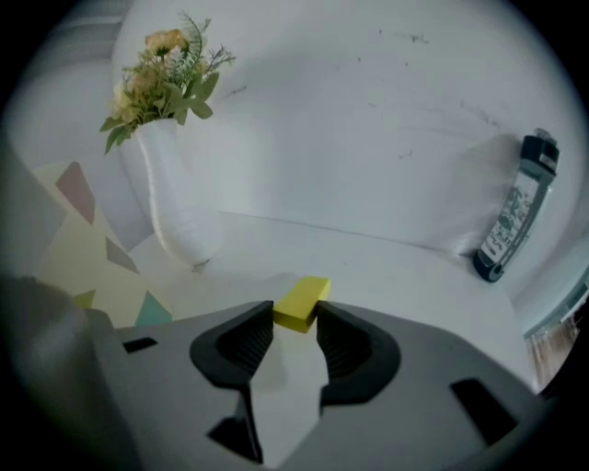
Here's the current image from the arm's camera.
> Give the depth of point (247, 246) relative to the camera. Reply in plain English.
About 0.227 metres.
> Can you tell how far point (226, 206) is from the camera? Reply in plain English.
It's 0.328 metres away.
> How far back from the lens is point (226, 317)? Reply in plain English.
About 0.071 metres from the camera.
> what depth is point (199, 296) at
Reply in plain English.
Maybe 0.148 metres.
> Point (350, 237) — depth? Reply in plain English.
Maybe 0.240 metres.
